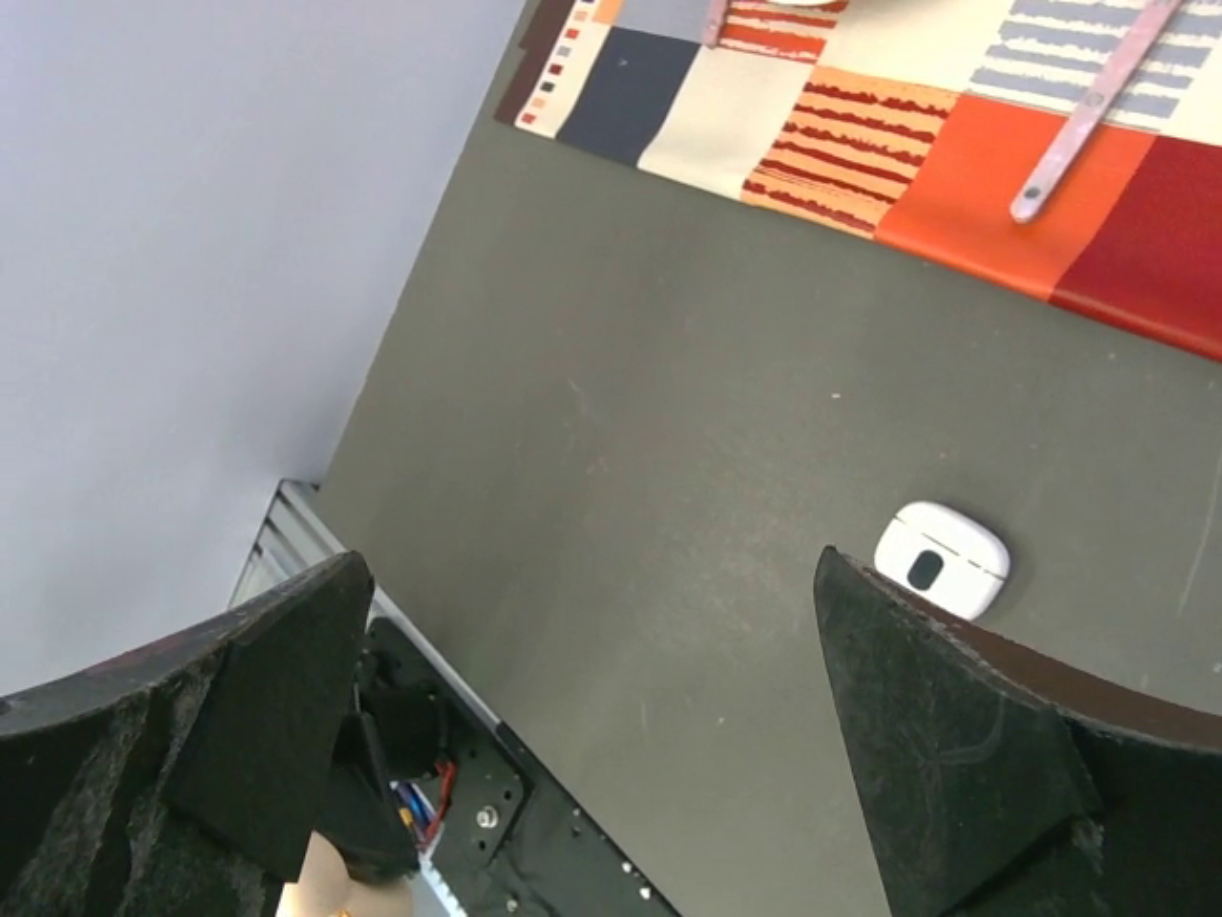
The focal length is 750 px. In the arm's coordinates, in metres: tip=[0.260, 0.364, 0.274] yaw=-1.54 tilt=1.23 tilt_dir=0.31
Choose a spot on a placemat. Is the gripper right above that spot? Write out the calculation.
Placemat: pixel (892, 123)
Where the gripper would land: (931, 621)
Error right in the image ≈ 0.012 m (as if seen from straight overhead; perspective puts the point's pixel left of the landing spot)
Error up in the image ≈ 0.259 m
Image right, in the arm's axes = (cos(yaw), sin(yaw)) = (cos(-1.54), sin(-1.54)) = (0.031, -1.000)
Image up, in the arm's axes = (-sin(yaw), cos(yaw)) = (1.000, 0.031)
Move = error right * image right + error up * image up = 0.012 * (0.031, -1.000) + 0.259 * (1.000, 0.031) = (0.259, -0.004) m
Goal = tip + move = (0.260, 0.364) + (0.259, -0.004) = (0.519, 0.360) m
Distance to move = sqrt(0.259^2 + (-0.004)^2) = 0.259 m
Lined up (within 0.02 m)? 0.259 >= 0.02, so no
